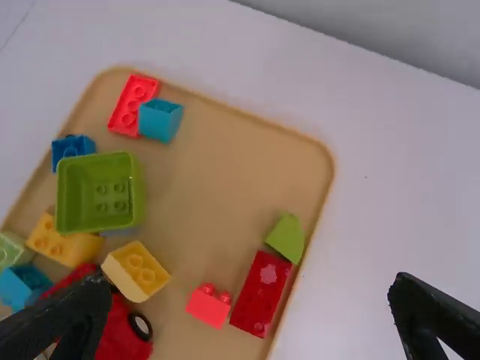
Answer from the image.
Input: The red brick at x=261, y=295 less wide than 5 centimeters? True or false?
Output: True.
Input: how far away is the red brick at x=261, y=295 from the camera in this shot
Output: 24.1 centimeters.
